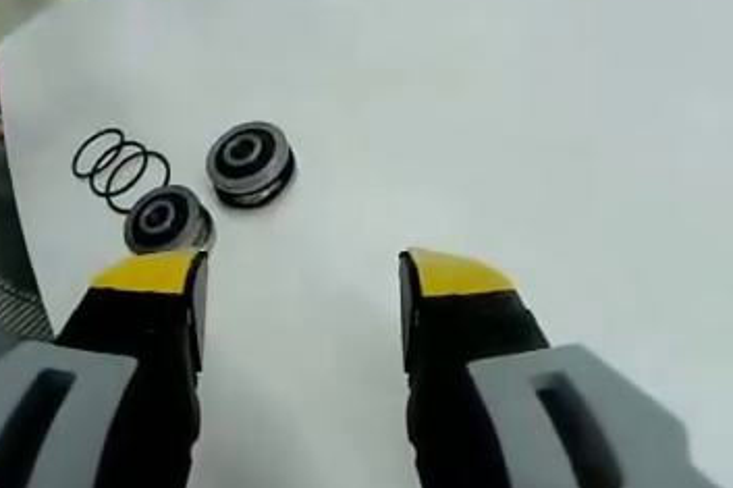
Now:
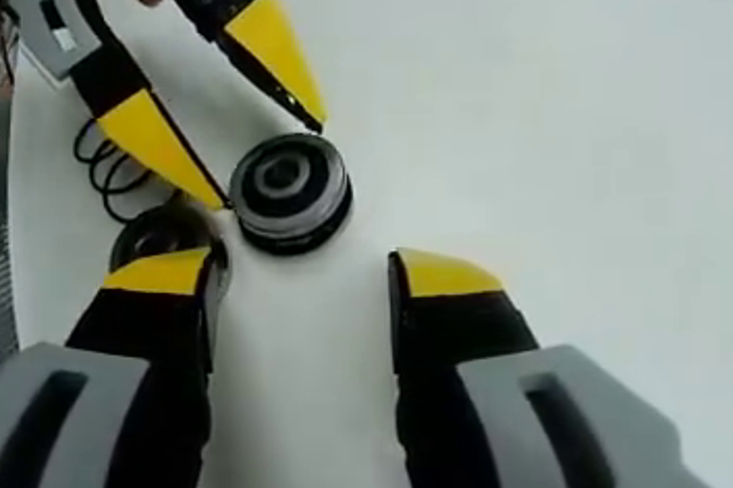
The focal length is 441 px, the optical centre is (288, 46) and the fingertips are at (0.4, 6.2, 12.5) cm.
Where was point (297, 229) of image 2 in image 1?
[257, 184]
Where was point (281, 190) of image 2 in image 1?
[242, 159]
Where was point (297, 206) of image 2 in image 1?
[254, 169]
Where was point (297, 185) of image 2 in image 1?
[253, 155]
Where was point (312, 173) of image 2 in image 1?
[264, 147]
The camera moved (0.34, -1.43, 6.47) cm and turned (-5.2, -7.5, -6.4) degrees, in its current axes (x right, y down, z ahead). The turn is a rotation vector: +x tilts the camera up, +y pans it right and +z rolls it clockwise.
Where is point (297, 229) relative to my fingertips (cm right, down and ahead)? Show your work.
Same point in image 1: (257, 184)
Lens distortion: small
Corrected for the turn = (257, 184) rotated by (5.2, 7.5, 6.4) degrees = (302, 140)
Disparity in y = 140 - 229 = -89 px
Pixels from centre = 140 - 46 = 94 px
Depth = (focal length · move down - pixels from centre · move ahead) / disparity = (441 · (-1.43) - 94 · 6.47) / (-89) = (-630.63 - 608.18) / (-89) = -1238.81 / (-89) = 13.9 cm
Right of the camera ≈ 0.3 cm
Down from the camera ≈ 6.1 cm
Offset = (right, down, depth) - fingertips = (0.3, 6.1, 13.9) - (0.4, 6.2, 12.5) = (-0.1, -0.1, 1.4) cm
Between the fingers? maybe
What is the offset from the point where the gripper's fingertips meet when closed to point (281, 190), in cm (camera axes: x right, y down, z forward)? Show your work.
Same point in image 1: (242, 159)
Lens distortion: small
Corrected for the turn = (242, 159) rotated by (5.2, 7.5, 6.4) degrees = (290, 114)
Disparity in y = 114 - 190 = -76 px
Pixels from centre = 114 - 46 = 68 px
Depth = (focal length · move down - pixels from centre · move ahead) / disparity = (441 · (-1.43) - 68 · 6.47) / (-76) = (-630.63 - 439.96) / (-76) = -1070.59 / (-76) = 14.1 cm
Right of the camera ≈ -0.2 cm
Down from the camera ≈ 4.8 cm
Offset = (right, down, depth) - fingertips = (-0.2, 4.8, 14.1) - (0.4, 6.2, 12.5) = (-0.6, -1.4, 1.6) cm
Between the fingers? no
